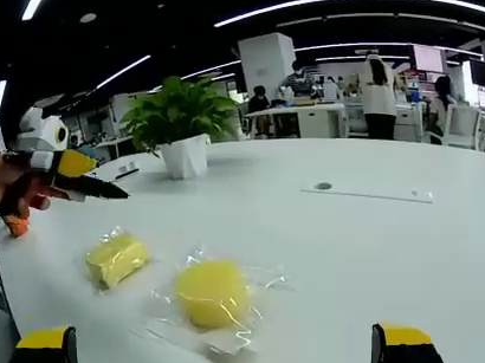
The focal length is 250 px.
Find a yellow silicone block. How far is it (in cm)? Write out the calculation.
Position in the image: (211, 289)
Edges: (181, 302), (245, 287)
Apparent size = sqrt((245 - 181)^2 + (302 - 287)^2) = 66 px
Physical size: about 7.0 cm
Distance from the camera = focal length * physical size / apparent size = 250 * 7.0 / 66 = 26.5 cm
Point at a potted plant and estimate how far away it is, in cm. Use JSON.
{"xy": [155, 129], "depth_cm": 71.6}
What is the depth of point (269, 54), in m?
4.707
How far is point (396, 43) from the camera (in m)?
3.753
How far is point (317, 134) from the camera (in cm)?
288.9
